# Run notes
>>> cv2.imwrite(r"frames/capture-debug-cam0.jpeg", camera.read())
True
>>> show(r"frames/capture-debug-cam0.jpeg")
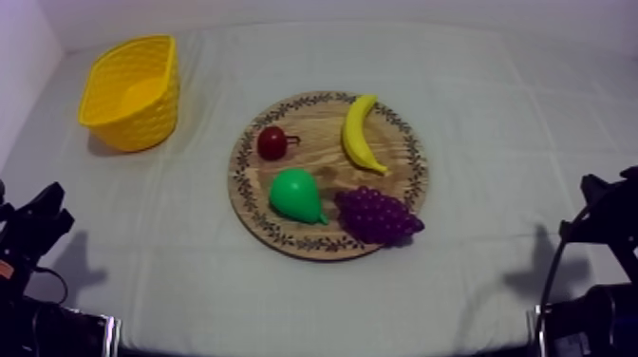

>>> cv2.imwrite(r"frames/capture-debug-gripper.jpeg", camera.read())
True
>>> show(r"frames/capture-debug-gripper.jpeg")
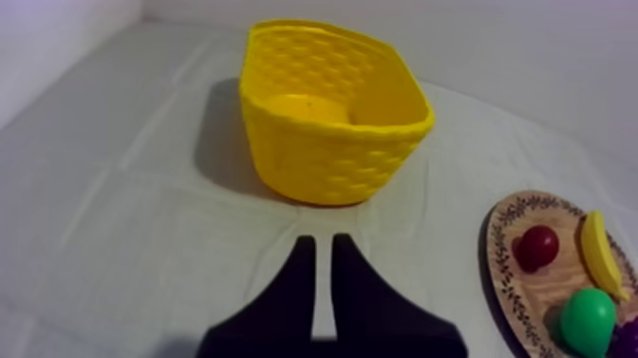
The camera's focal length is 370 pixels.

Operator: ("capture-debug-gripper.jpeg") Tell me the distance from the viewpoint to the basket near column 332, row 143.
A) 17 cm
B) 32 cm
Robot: B) 32 cm
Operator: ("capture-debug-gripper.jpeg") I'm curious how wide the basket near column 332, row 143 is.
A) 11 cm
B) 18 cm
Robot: B) 18 cm
